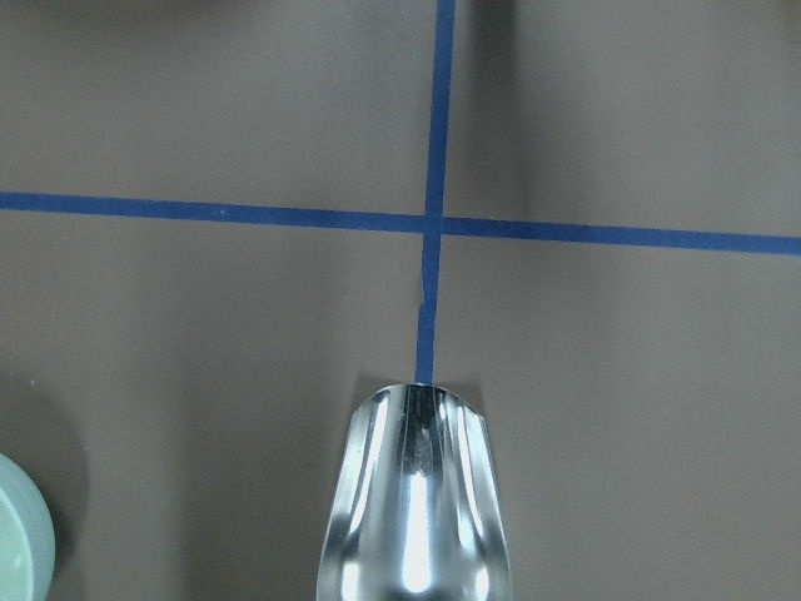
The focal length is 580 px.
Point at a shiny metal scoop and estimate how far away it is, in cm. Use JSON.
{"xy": [416, 531], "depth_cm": 29.4}
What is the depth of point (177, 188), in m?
0.32
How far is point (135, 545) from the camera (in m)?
0.32
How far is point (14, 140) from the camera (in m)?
0.33
